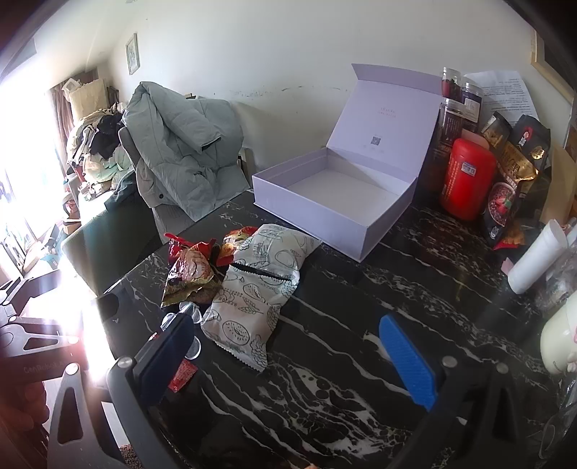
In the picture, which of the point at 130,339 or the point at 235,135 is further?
the point at 235,135

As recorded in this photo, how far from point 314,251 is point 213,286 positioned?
0.155 meters

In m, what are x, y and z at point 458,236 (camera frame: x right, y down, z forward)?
(0.318, -0.025, 0.320)

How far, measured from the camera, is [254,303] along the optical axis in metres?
0.208

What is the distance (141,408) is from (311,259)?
0.274 metres

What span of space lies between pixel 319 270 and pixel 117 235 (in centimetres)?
98.3

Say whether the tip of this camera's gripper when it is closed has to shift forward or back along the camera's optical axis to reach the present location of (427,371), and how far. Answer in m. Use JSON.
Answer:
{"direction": "back", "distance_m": 0.071}

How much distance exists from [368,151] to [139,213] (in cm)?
97.5

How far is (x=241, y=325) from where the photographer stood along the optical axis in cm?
19.0

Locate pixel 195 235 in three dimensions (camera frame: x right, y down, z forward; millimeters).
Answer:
(-154, -25, 354)

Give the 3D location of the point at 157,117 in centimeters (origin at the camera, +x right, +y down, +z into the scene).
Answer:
(-48.4, -49.8, 62.0)

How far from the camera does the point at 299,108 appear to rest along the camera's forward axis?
68.0 cm

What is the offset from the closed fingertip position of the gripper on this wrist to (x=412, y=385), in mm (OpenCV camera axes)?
(49, 17, -64)

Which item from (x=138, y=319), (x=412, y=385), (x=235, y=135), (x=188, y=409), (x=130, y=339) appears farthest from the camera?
(x=235, y=135)

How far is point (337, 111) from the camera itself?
23.87 inches

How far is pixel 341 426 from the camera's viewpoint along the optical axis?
0.148 meters

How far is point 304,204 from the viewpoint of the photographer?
12.20 inches

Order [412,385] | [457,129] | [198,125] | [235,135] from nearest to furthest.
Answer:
[412,385] → [457,129] → [198,125] → [235,135]

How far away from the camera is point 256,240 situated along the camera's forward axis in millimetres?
252

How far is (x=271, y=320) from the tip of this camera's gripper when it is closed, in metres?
0.090

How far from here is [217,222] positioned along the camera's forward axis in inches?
14.83

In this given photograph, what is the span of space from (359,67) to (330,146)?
23.4 centimetres

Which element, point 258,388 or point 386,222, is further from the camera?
point 386,222

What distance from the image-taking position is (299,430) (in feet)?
0.488

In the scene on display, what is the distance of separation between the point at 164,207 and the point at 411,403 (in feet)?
2.976

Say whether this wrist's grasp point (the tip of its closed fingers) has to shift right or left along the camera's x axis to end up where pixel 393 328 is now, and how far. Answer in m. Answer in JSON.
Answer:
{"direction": "right", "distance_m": 0.048}
